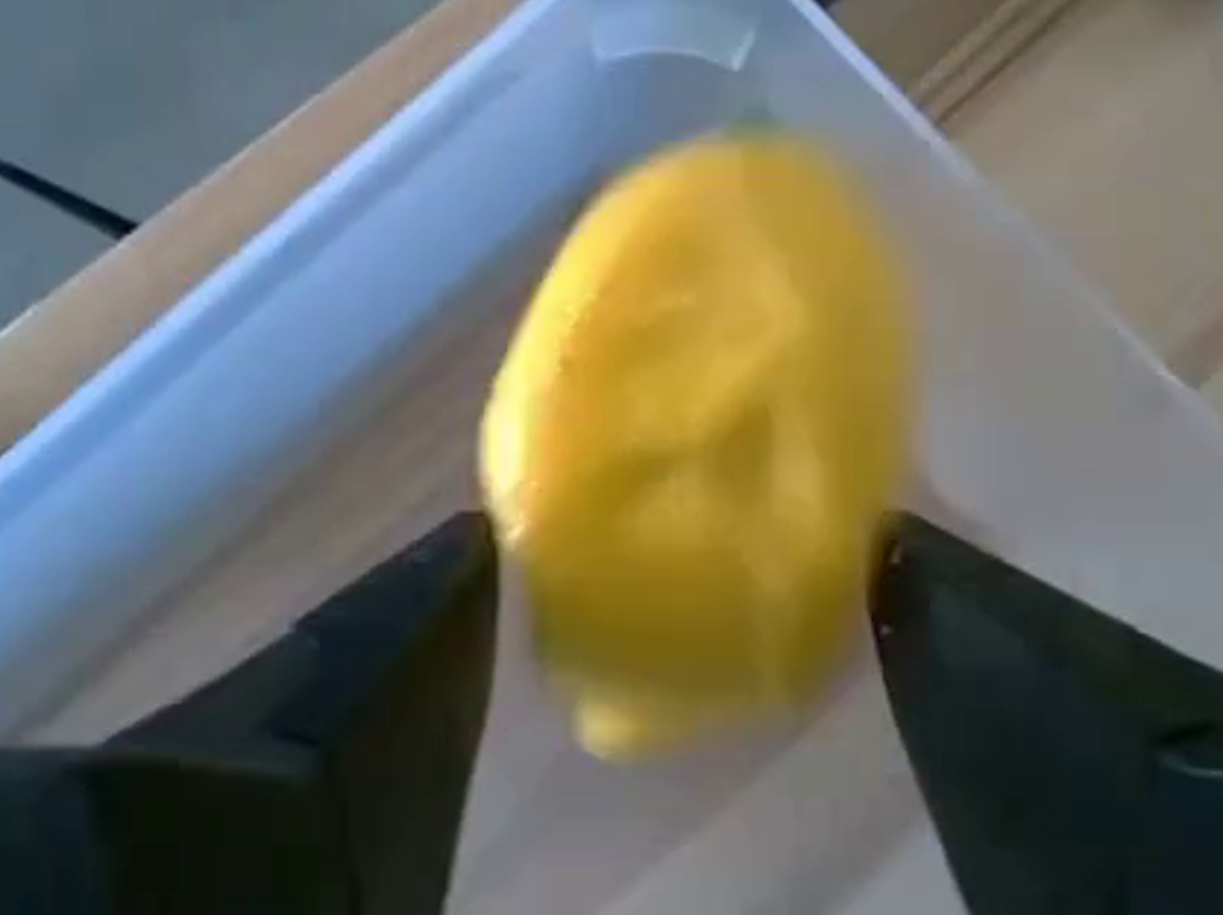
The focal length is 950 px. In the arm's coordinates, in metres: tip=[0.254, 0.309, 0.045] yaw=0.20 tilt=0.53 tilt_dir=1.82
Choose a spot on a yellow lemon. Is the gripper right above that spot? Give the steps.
Yellow lemon: pixel (690, 417)
Where the gripper would land: (695, 560)
Offset right in the image ≈ -0.001 m
Offset up in the image ≈ 0.016 m
Image right, in the arm's axes = (cos(yaw), sin(yaw)) = (cos(0.20), sin(0.20)) = (0.980, 0.199)
Image up, in the arm's axes = (-sin(yaw), cos(yaw)) = (-0.199, 0.980)
Move = offset right × image right + offset up × image up = -0.001 × (0.980, 0.199) + 0.016 × (-0.199, 0.980) = (-0.004, 0.015) m
Target = tip + move = (0.254, 0.309) + (-0.004, 0.015) = (0.250, 0.324) m
Length of the move = √((-0.004)² + 0.015²) = 0.016 m
Lined up (within 0.02 m)? 0.016 < 0.02, so yes
